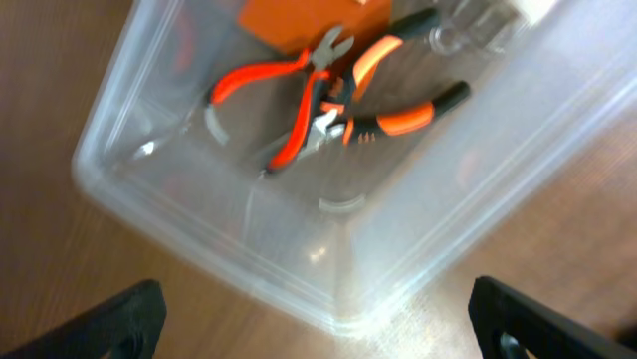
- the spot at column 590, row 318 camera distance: 305 millimeters.
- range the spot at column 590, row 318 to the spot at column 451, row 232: 220 millimeters.
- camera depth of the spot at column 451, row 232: 209 millimeters.
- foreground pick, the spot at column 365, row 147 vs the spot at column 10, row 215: The spot at column 365, row 147.
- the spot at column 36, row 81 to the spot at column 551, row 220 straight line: 427 millimeters.
